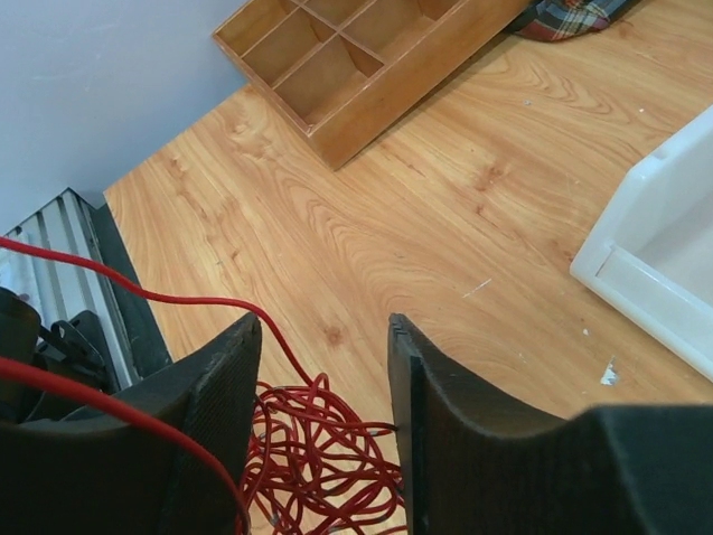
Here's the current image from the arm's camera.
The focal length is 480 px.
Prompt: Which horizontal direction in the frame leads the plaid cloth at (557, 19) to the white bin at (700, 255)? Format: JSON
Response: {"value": "right"}

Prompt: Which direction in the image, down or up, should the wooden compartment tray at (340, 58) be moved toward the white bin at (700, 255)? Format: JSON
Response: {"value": "down"}

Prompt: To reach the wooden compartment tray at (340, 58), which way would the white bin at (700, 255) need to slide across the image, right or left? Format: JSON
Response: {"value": "left"}

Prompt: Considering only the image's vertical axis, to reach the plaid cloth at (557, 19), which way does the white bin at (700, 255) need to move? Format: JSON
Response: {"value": "up"}

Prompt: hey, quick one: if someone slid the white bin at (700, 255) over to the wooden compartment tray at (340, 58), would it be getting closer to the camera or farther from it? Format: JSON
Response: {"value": "farther"}

